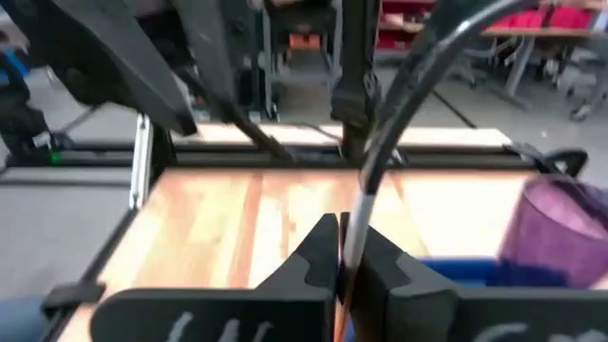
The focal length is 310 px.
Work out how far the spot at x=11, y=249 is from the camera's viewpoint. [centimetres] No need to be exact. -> Its depth is about 147 centimeters.
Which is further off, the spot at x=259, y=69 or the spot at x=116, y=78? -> My answer is the spot at x=259, y=69.
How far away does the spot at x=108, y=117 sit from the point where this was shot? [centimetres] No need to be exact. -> About 269 centimeters.
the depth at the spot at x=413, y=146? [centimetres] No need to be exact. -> 61 centimeters, roughly.
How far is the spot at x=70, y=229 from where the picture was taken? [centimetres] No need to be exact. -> Estimated at 158 centimeters.
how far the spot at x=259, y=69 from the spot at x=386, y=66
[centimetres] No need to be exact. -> Around 189 centimeters.
